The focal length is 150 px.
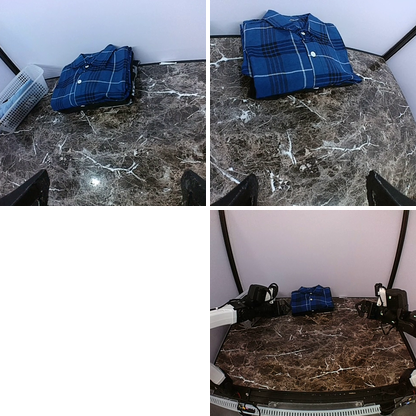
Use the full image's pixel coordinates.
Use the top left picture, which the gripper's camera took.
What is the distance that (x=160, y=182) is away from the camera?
11.34 inches

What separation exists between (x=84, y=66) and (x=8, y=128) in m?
0.437

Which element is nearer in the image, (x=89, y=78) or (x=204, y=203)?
(x=204, y=203)

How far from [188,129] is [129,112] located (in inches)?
6.87

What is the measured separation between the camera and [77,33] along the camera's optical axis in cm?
54.3

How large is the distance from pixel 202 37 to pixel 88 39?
0.414 metres

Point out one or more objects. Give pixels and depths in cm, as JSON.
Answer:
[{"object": "black shirt", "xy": [93, 106], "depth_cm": 45.5}]

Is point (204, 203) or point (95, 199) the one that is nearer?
point (204, 203)

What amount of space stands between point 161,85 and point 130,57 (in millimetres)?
132

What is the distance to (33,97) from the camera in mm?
633

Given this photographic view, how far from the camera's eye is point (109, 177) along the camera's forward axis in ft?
1.130

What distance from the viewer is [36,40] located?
2.030 ft

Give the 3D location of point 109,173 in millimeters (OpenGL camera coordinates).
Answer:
(13, -173, -351)

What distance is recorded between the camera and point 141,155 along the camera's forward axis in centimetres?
34.7

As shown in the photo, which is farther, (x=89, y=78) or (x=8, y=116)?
(x=8, y=116)

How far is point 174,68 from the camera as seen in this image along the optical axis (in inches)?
18.61

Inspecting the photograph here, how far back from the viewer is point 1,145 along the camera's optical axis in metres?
0.609

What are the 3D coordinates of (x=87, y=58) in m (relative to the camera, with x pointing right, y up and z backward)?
(-0.058, 0.160, -0.539)
